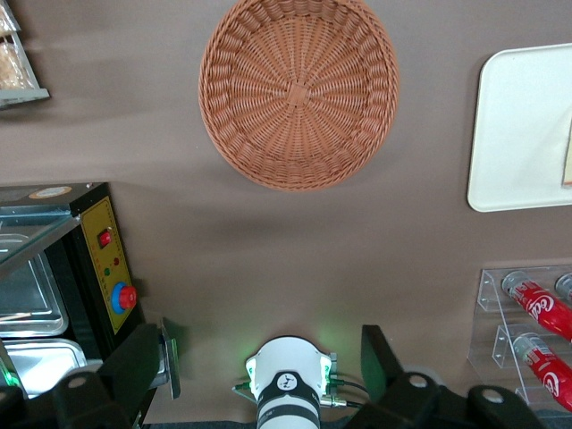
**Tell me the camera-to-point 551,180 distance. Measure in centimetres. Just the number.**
60.9

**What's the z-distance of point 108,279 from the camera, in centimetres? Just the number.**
59.6

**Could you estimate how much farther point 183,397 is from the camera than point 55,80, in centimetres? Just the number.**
26.9

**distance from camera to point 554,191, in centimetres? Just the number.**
61.7

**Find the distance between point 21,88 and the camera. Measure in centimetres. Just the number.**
54.2

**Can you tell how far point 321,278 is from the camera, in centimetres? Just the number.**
69.3

